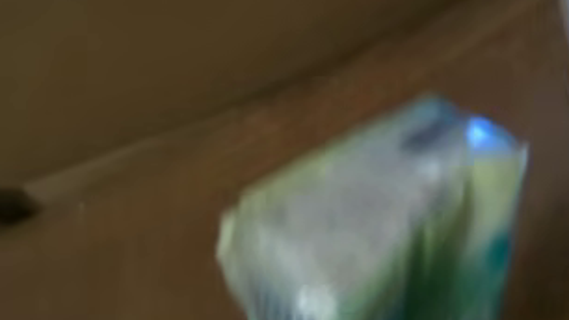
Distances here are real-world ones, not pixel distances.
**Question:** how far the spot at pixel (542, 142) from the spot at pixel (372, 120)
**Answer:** About 9.2 centimetres.

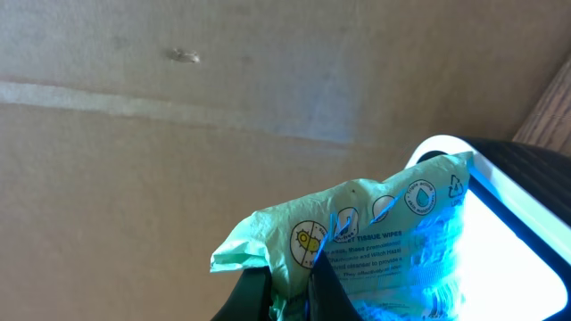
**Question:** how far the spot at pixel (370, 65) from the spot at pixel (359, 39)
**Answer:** About 1.8 centimetres.

